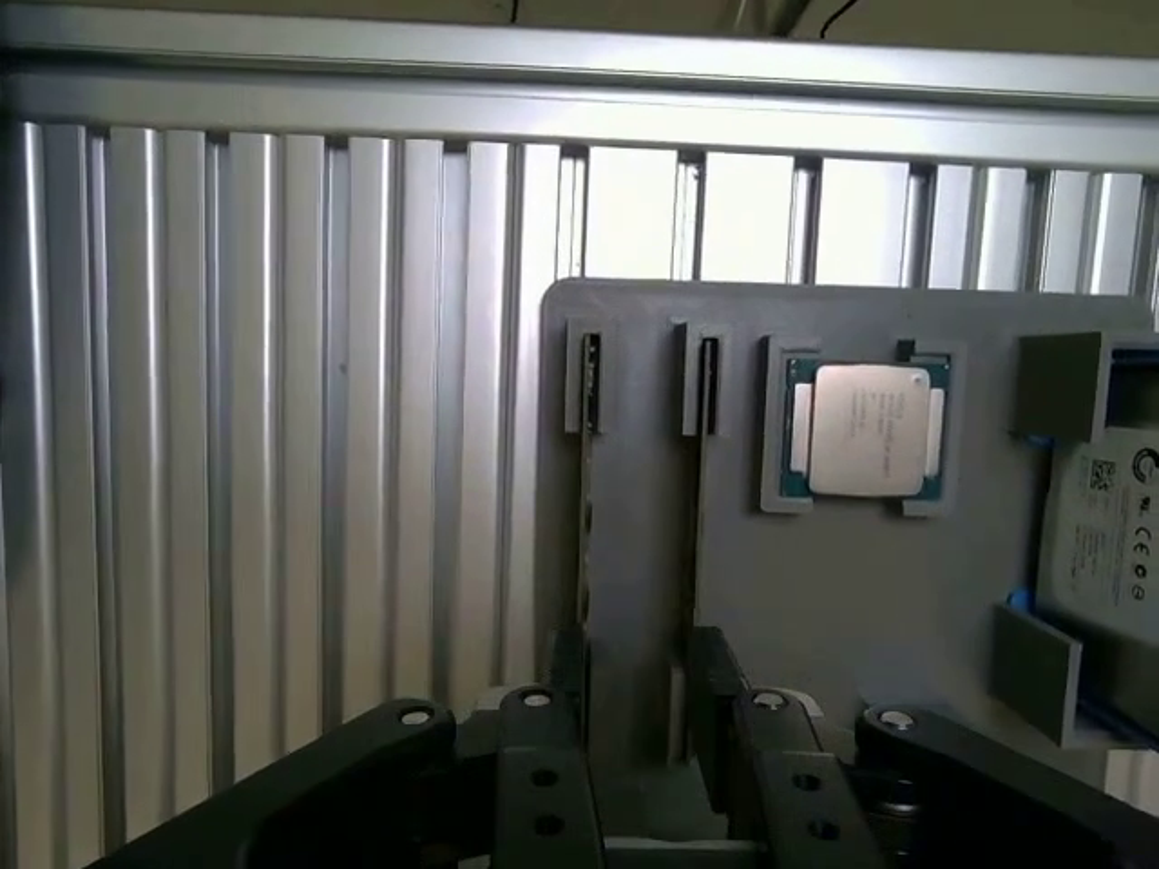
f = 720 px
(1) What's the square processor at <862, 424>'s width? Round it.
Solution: 5 cm
